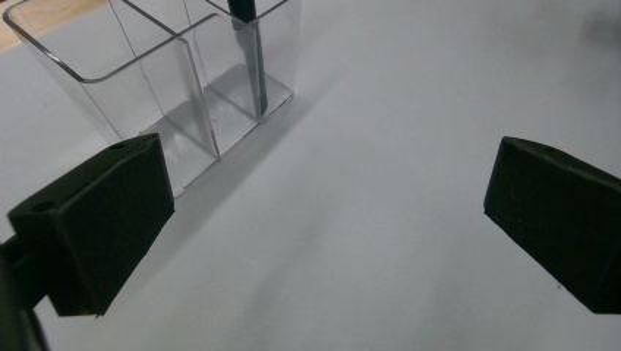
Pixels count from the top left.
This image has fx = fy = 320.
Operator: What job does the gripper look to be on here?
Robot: It might be putting items into or taking them out of the holder, but a single frame doesn't make the task certain.
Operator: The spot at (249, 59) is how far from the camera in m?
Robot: 0.177 metres
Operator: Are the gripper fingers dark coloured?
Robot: Yes, both look black.
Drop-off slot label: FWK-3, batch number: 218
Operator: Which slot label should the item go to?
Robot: It should go to the slot labelled FWK-3.
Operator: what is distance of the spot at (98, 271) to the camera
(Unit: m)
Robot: 0.061 metres
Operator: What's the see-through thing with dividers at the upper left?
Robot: It's a clear plastic organizer with several compartments.
